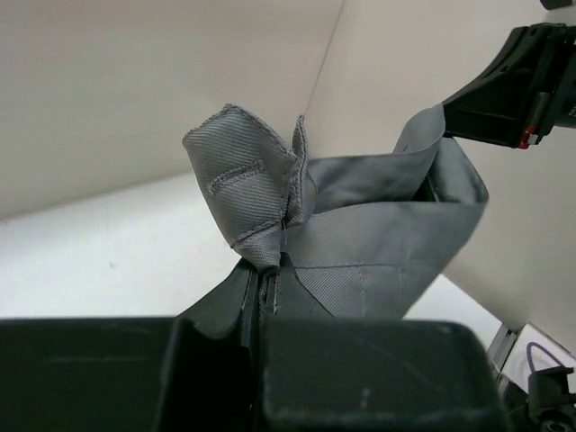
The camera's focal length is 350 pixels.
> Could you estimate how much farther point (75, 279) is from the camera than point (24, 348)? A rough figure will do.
50 cm
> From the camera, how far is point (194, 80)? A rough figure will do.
68 cm
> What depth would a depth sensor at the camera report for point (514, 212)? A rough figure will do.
70 cm
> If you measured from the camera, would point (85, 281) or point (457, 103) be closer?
point (457, 103)
